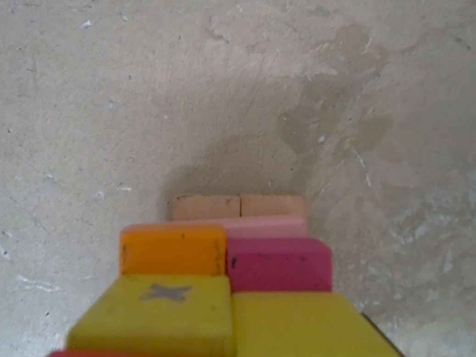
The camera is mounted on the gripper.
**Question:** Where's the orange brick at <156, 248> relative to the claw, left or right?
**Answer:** left

